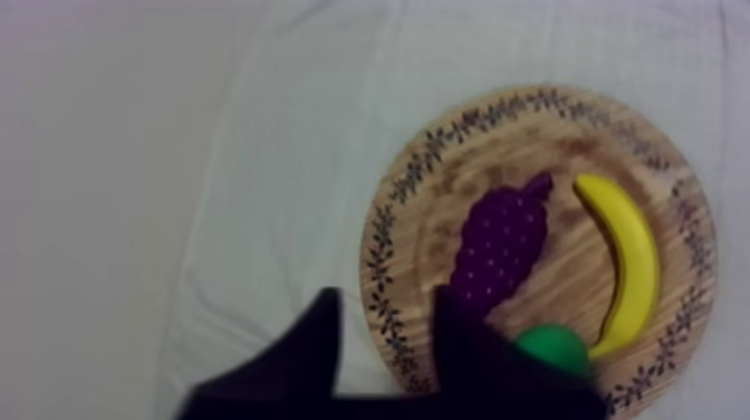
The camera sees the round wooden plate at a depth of four hundred millimetres.
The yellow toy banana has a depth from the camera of two hundred eighty-seven millimetres.
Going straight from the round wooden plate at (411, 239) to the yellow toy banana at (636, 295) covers two hundred eight millimetres.
